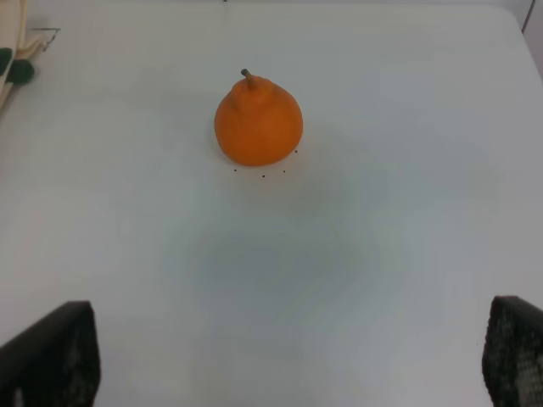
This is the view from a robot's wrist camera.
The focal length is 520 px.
Prompt: How far is point x=247, y=36 from where the picture was taken?
Response: 64.6 centimetres

Prompt: What depth does the camera see point x=434, y=203 at?
Response: 47.1 centimetres

Prompt: Less than 95 centimetres from the camera: is that where point x=138, y=324 is?
Response: yes

Prompt: does the camera sit more than 40 centimetres from point x=185, y=110
Response: yes

Prompt: Next: point x=428, y=214 or point x=459, y=330, which is closer to the camera?
Response: point x=459, y=330

Prompt: Quick one: depth of point x=110, y=260?
Response: 43.3 centimetres

